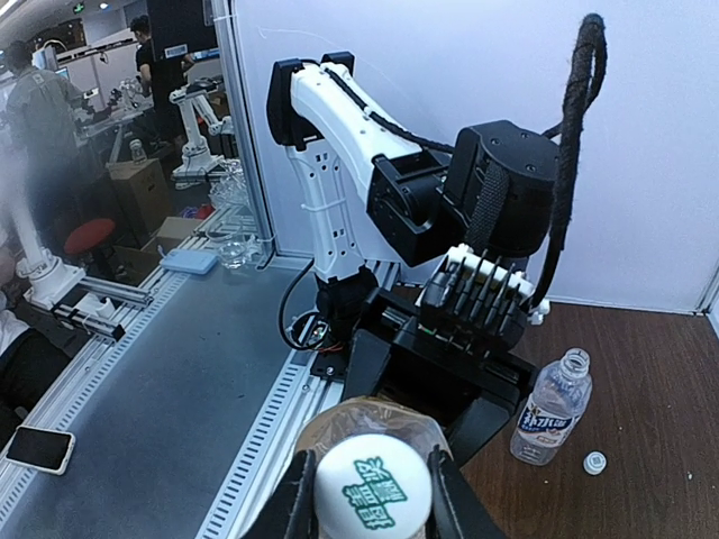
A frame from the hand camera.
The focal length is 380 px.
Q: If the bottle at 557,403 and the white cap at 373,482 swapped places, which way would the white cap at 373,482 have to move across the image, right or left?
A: Right
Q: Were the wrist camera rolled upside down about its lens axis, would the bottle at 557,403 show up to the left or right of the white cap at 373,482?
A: Left
